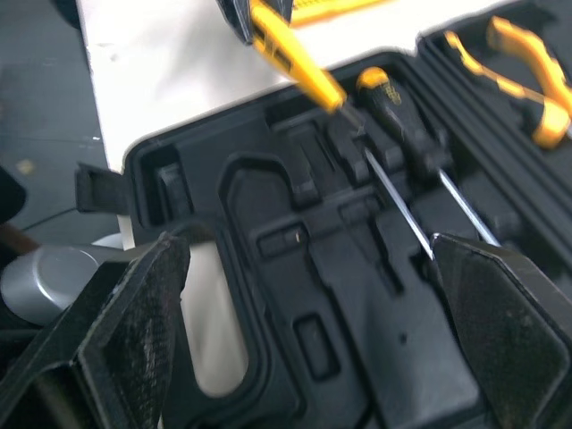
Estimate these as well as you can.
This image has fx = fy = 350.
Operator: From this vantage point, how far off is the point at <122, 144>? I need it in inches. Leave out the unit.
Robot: 10.0
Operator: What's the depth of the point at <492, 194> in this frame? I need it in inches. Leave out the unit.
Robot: 6.8
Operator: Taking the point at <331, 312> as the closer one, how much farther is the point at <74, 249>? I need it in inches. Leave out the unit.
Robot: 8.2
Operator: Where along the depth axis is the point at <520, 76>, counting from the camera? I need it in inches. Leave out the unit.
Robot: 7.9
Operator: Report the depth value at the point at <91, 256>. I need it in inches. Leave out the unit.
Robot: 15.0
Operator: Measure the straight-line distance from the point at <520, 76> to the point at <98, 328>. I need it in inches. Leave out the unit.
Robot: 9.5
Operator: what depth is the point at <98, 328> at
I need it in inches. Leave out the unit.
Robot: 2.2
